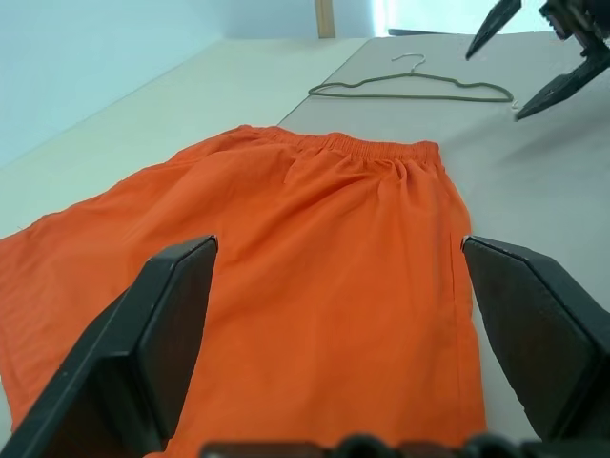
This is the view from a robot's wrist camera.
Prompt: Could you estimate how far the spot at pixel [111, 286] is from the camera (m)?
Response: 0.321 m

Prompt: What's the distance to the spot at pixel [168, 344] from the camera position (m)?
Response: 0.070 m

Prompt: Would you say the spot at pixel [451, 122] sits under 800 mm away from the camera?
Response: yes

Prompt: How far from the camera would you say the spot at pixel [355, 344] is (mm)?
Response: 247 mm

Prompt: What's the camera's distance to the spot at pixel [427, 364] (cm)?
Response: 23.1 cm

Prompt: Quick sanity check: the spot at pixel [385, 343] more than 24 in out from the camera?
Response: no

